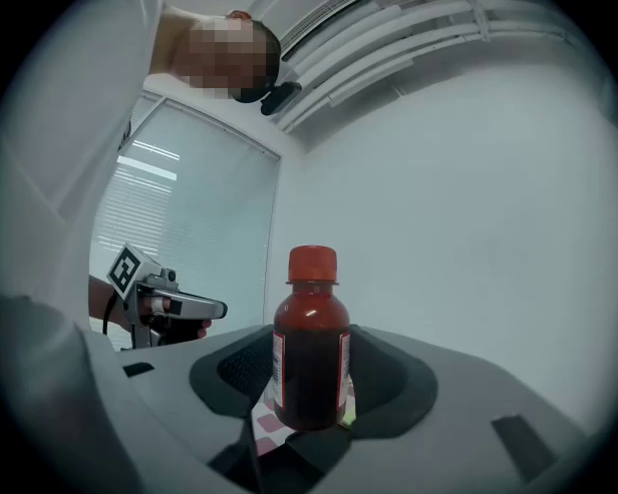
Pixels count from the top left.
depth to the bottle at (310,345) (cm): 8.2
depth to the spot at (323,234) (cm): 104.5
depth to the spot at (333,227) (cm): 99.8
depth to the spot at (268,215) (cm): 106.3
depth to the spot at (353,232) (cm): 89.3
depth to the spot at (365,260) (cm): 81.3
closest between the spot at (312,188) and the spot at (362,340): spot at (362,340)
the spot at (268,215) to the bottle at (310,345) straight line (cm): 106.3
